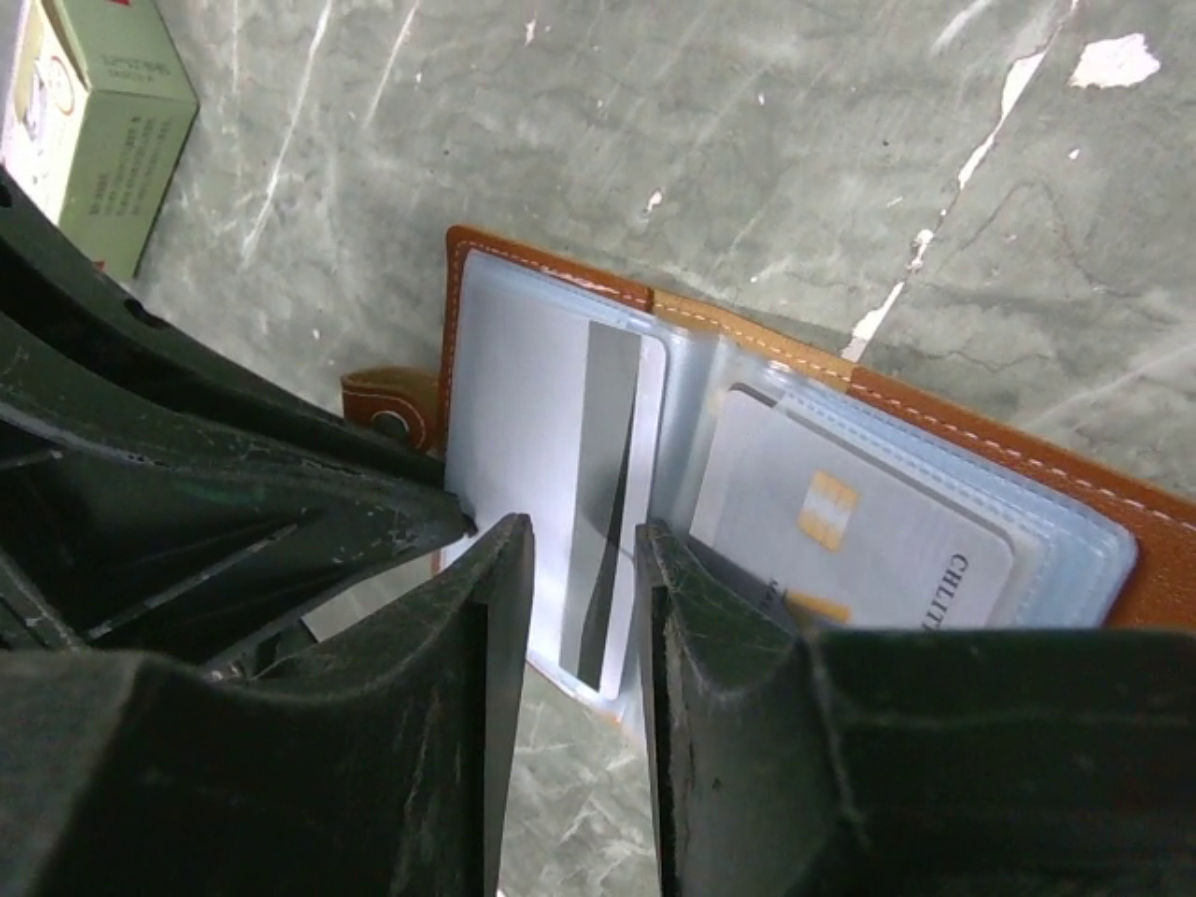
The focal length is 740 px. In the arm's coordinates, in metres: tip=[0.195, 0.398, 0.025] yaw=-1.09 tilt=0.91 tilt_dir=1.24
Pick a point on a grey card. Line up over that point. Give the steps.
Grey card: at (554, 440)
Where the gripper would land: (614, 518)
Offset right in the picture ≈ -0.016 m
Offset up in the picture ≈ 0.014 m
Picture right, in the arm's axes = (cos(yaw), sin(yaw)) = (cos(-1.09), sin(-1.09)) = (0.462, -0.887)
Picture up, in the arm's axes = (-sin(yaw), cos(yaw)) = (0.887, 0.462)
Move = offset right · picture right + offset up · picture up = -0.016 · (0.462, -0.887) + 0.014 · (0.887, 0.462) = (0.005, 0.021) m
Target = tip + move = (0.195, 0.398) + (0.005, 0.021) = (0.200, 0.419) m
Length of the move = √(0.005² + 0.021²) = 0.022 m
Already lined up (within 0.02 m)? 0.022 ≥ 0.02, so no
